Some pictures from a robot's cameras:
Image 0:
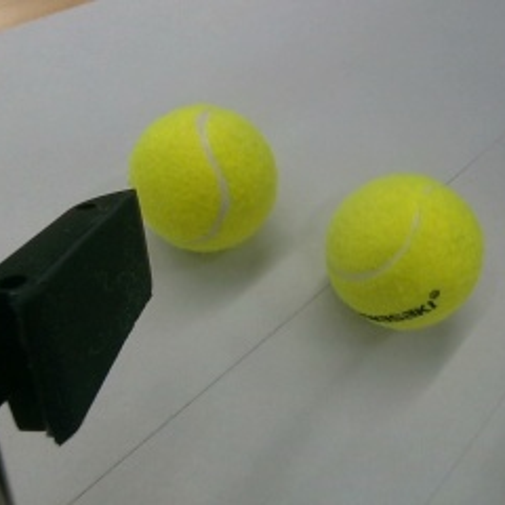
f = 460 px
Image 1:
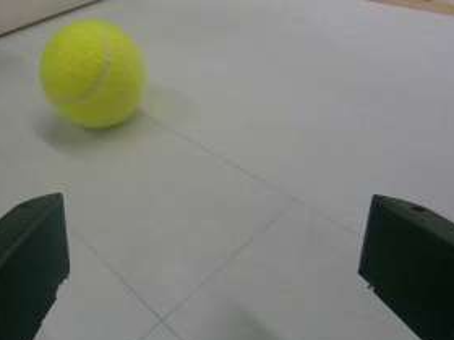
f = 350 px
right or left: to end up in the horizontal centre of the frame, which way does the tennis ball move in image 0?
left
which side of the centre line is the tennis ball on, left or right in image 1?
left
